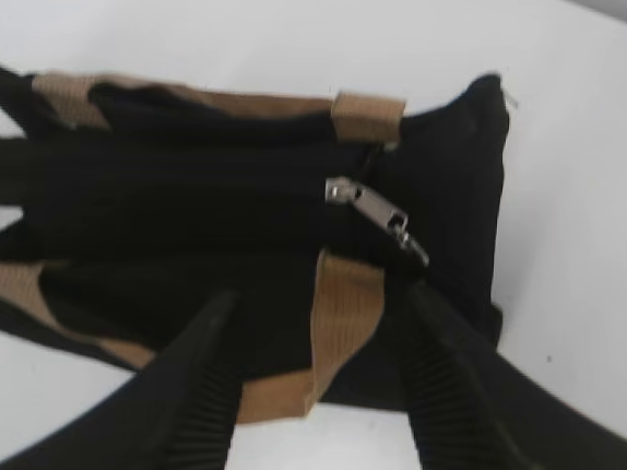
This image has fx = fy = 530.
Between pixel (52, 468) and pixel (576, 115), the greater distance from the camera belongs to pixel (576, 115).
Between pixel (70, 42) and pixel (581, 201), the greater distance from the camera belongs to pixel (70, 42).
Between pixel (579, 329) and pixel (569, 432), the greater distance from the camera belongs to pixel (579, 329).
The actual distance between pixel (579, 329) and pixel (576, 115) is close to 14.0 cm.
Taking depth into account, pixel (52, 468) and pixel (581, 201) are 33.3 cm apart.
In this image, the depth of pixel (513, 313) is roughly 31.5 cm.
Pixel (513, 313) and pixel (569, 432) are 26.2 cm apart.
